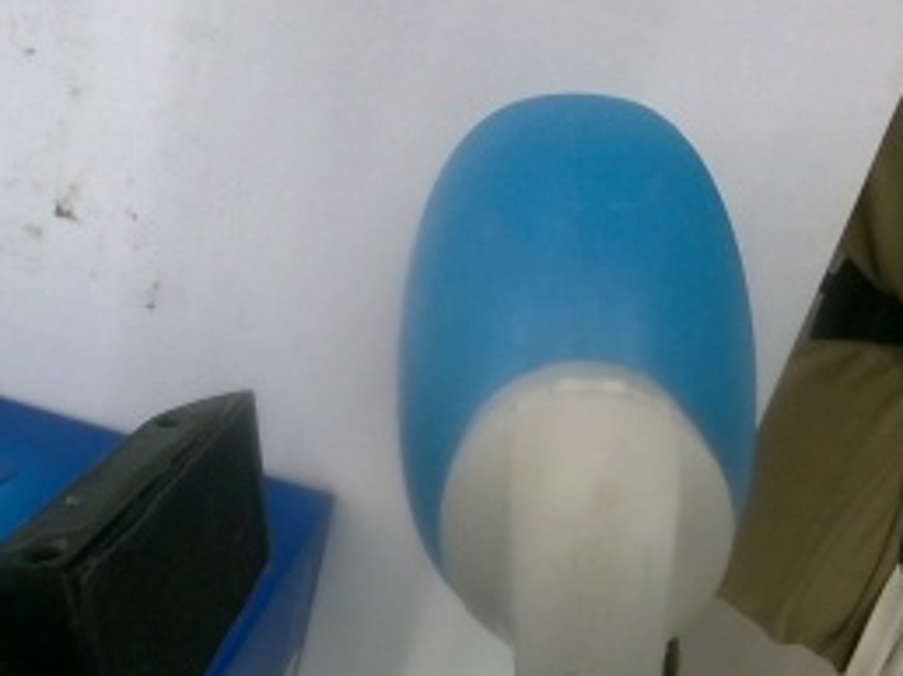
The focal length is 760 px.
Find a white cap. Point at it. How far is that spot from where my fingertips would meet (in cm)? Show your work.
Where the fingertips would meet: at (576, 423), depth ≈ 11.2 cm
White cap: at (586, 509), depth ≈ 7.9 cm
Forward = object depth - fingertip depth = 7.9 - 11.2 = -3.3 cm
Right of the fingertips ≈ -0.2 cm
Down from the fingertips ≈ 0.7 cm
Distance = sqrt(forward^2 + right^2 + down^2) = sqrt((-3.3)^2 + (-0.2)^2 + 0.7^2) = 3.4 cm
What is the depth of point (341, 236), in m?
0.27
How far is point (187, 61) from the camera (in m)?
0.26
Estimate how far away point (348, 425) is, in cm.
28.9
